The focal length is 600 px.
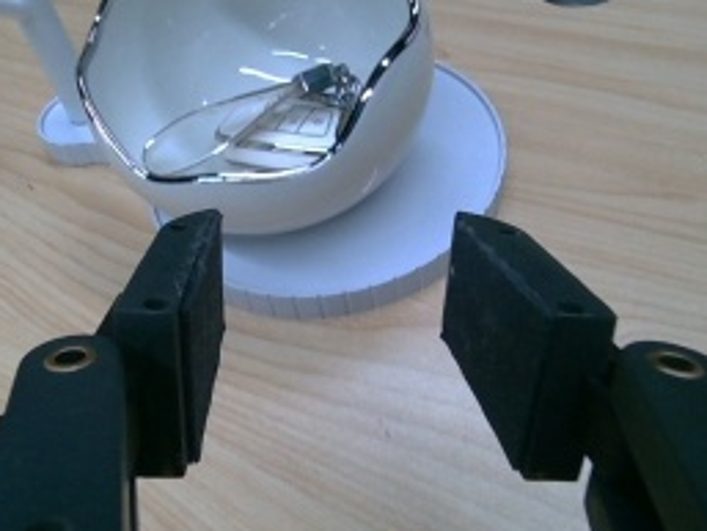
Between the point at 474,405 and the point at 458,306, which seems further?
the point at 474,405

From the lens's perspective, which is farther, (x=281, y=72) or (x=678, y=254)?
(x=281, y=72)

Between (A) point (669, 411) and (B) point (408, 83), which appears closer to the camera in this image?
(A) point (669, 411)

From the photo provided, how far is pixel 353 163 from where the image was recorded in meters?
0.20

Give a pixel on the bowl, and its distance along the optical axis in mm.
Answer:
[254, 75], 267 mm

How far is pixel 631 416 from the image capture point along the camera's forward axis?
7.0 centimetres

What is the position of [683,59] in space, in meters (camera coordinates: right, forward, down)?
(0.165, 0.315, -0.105)

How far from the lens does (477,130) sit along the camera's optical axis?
0.28 metres

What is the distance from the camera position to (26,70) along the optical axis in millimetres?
383

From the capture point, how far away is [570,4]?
374mm

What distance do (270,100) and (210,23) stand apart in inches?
1.75

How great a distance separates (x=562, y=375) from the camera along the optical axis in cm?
7.9

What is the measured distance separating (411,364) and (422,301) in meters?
0.03

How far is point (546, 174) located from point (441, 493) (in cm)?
15.0

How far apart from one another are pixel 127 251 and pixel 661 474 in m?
0.26

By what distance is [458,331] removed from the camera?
103mm

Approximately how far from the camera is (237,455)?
213 mm

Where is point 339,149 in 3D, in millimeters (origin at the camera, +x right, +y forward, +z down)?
(-5, 194, -38)
